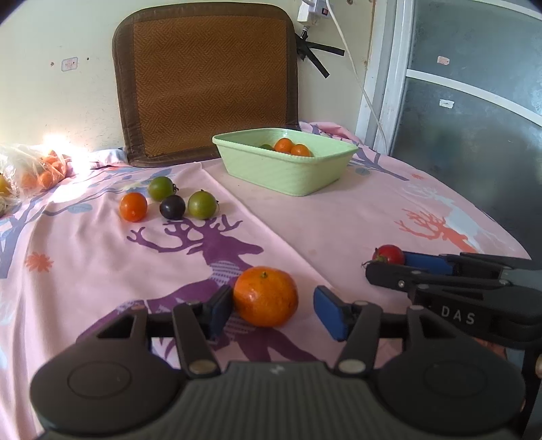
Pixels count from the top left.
- How far apart, point to point, are the orange mandarin seen at (266,297) and the brown woven cushion seen at (207,78) (cm)? No need to be exact. Use a full sentence.
- Measured point to point, the orange mandarin and the brown woven cushion are 46 cm apart.
- How far should the jaws open to grab the orange mandarin (cm)? No need to be exact. Use a full sentence.
- From the image, the width of the orange mandarin is estimated at 4 cm.
- Which one is more in the foreground, the green basin or the orange mandarin? Use a full sentence.
- When the green basin and the orange mandarin are compared by distance to the camera, the closer is the orange mandarin.
